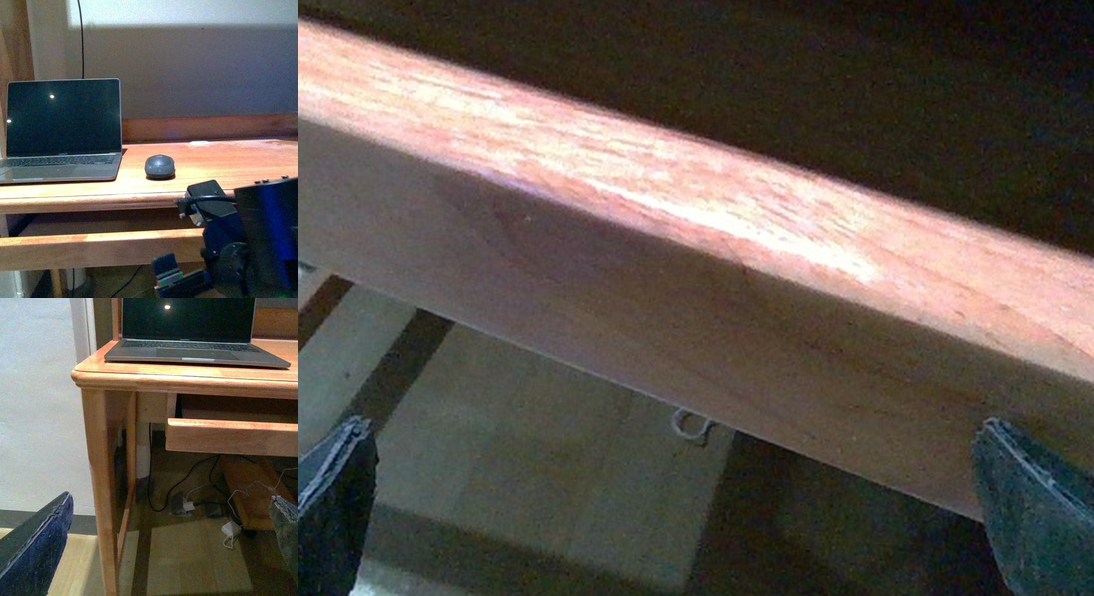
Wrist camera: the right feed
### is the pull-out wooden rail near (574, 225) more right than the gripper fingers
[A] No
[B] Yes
[A] No

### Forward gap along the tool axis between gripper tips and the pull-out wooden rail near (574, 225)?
2.0 cm

